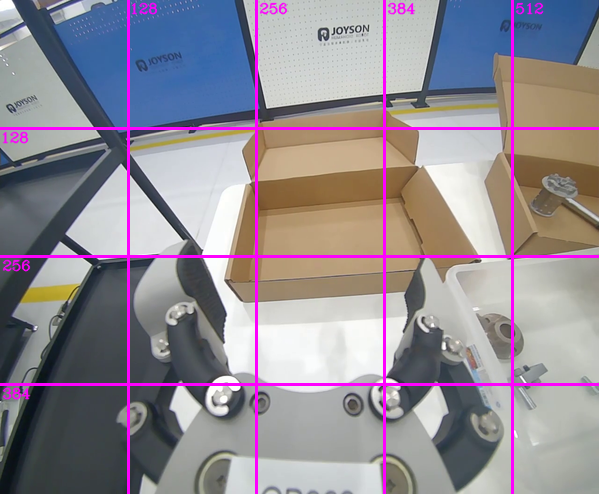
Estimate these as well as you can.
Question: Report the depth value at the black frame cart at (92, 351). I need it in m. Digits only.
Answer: 0.515

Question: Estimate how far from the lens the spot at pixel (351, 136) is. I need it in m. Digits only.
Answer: 0.555

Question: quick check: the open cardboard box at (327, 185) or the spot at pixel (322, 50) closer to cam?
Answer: open cardboard box at (327, 185)

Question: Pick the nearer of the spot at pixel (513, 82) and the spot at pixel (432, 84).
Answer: spot at pixel (513, 82)

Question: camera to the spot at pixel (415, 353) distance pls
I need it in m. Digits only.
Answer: 0.073

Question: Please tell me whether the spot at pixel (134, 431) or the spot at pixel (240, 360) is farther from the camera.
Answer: spot at pixel (240, 360)

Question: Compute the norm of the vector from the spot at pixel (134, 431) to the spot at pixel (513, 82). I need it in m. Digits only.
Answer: 0.798

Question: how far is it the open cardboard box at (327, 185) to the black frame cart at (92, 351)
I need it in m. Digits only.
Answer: 0.675

